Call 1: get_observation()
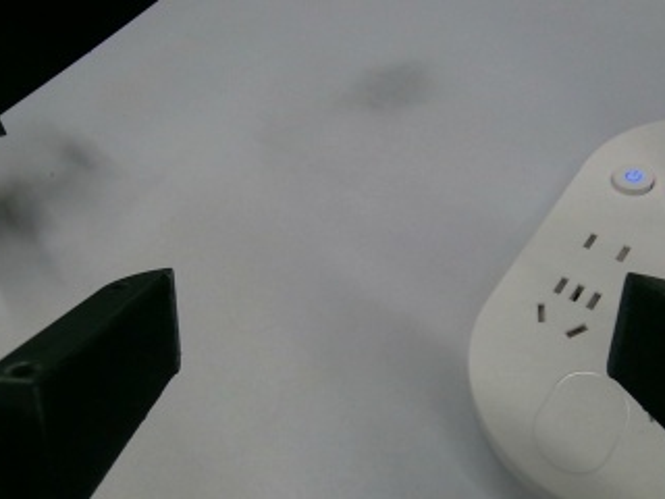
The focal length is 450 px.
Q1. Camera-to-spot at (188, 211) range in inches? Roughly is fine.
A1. 13

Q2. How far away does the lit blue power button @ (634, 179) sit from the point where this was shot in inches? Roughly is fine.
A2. 7

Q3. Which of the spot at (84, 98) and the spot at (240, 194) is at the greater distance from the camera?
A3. spot at (84, 98)

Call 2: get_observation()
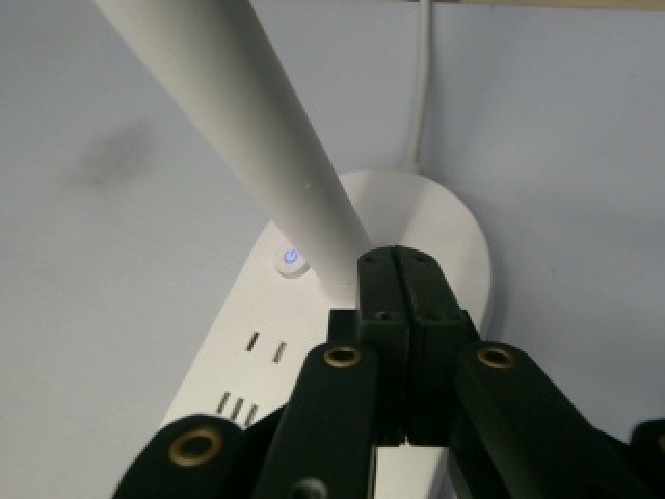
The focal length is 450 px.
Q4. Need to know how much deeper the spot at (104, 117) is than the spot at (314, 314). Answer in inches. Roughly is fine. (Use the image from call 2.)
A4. 6

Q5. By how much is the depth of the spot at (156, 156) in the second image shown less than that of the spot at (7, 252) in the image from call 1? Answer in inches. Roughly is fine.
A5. 4

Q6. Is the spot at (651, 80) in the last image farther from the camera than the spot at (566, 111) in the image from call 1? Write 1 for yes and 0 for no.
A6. 0

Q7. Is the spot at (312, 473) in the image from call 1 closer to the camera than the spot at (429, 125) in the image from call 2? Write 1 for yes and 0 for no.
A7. 1

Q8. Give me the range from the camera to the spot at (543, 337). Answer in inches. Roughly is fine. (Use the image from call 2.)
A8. 7

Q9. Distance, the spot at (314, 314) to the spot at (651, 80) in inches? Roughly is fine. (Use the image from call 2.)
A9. 7

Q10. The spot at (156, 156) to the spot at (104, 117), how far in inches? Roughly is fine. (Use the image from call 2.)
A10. 3

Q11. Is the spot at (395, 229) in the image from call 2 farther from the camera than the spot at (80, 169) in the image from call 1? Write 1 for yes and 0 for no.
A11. 0

